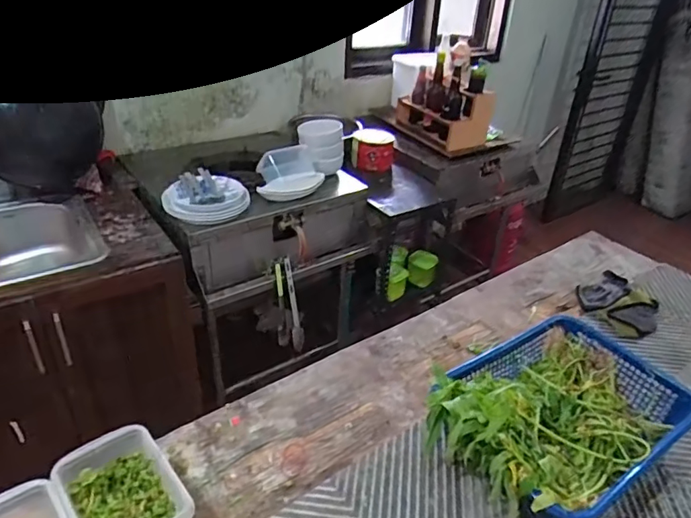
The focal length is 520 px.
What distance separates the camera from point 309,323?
182.7cm

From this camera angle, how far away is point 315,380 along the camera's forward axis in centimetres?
85.0

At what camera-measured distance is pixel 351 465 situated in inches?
28.12

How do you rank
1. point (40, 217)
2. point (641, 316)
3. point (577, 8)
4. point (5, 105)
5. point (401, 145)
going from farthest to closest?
point (577, 8) → point (401, 145) → point (40, 217) → point (5, 105) → point (641, 316)

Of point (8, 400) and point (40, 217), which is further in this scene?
point (40, 217)

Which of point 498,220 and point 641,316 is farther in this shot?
point 498,220

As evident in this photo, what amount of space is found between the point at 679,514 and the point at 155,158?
1.69 metres

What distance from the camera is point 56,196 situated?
1.48 meters

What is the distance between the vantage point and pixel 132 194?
1547 millimetres

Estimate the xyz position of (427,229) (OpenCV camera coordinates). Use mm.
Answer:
(308, -112, 1929)

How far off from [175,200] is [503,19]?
1691 millimetres

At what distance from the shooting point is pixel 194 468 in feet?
2.36

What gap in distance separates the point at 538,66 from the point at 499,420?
7.752 ft

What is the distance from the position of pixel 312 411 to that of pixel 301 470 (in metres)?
0.10

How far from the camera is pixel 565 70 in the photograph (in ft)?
8.15

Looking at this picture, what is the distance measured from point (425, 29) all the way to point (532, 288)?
57.24 inches

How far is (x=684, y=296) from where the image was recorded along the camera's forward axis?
105.2 cm

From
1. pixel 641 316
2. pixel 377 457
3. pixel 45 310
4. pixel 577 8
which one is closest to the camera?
pixel 377 457

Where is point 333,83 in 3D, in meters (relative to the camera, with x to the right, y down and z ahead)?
(-0.044, -0.673, 2.001)

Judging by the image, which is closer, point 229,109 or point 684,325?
point 684,325

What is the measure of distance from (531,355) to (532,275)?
0.980ft

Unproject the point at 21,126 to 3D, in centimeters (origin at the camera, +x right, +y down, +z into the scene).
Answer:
(-82.2, -33.7, 138.0)

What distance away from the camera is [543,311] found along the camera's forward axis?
102.1 centimetres
